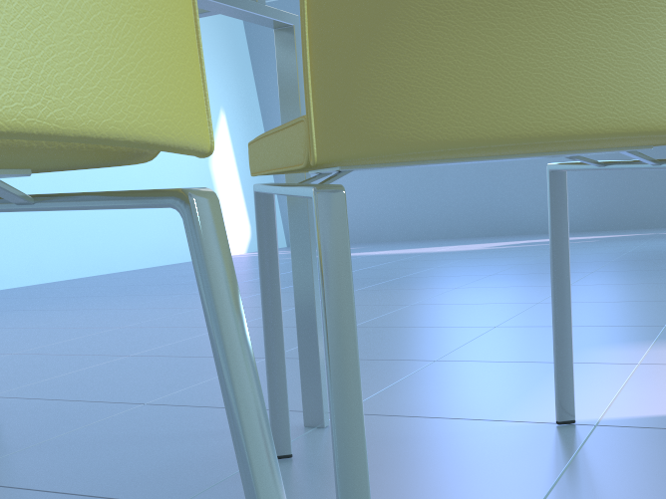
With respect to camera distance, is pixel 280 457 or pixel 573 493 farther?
pixel 280 457

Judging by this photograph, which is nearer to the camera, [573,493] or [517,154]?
[517,154]

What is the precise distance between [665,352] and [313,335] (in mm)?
698

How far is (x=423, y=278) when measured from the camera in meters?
3.22

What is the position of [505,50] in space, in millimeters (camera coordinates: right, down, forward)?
(127, -147, 647)

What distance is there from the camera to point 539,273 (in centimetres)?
308

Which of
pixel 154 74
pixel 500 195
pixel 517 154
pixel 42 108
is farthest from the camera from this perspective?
pixel 500 195

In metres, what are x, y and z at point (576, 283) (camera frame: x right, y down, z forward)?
(0.74, 0.10, 2.69)

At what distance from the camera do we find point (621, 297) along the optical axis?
7.53 ft

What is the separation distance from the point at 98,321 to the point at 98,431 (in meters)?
1.41

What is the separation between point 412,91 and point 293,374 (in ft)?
3.30

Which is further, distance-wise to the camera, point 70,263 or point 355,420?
point 70,263

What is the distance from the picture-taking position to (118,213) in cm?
493

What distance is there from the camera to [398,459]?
1025mm

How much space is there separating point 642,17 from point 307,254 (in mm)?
607

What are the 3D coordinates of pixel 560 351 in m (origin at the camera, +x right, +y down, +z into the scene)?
(0.28, 0.13, 1.10)

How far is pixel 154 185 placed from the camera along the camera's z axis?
17.0 ft

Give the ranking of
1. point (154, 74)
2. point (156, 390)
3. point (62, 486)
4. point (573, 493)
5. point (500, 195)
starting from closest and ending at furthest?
1. point (154, 74)
2. point (573, 493)
3. point (62, 486)
4. point (156, 390)
5. point (500, 195)

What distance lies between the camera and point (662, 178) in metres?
5.24

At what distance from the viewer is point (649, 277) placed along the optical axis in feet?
8.88

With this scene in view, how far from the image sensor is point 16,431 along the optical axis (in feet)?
4.27

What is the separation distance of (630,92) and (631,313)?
144 centimetres

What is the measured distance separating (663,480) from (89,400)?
948 millimetres
